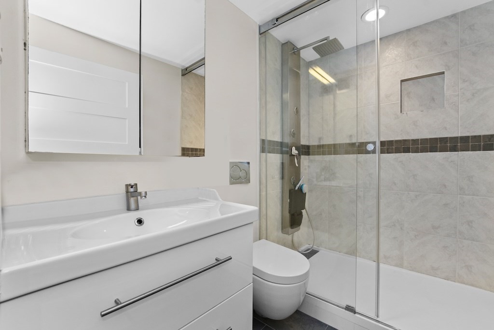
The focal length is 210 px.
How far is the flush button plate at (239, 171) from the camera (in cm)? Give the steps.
Opposite edges: (239, 161), (239, 184)
Physical span ≈ 16.8 cm
Span in the image = 184 − 161 = 23 px
Depth = focal length × physical span / span in the image = 210 × 16.8 / 23 = 153.4 cm
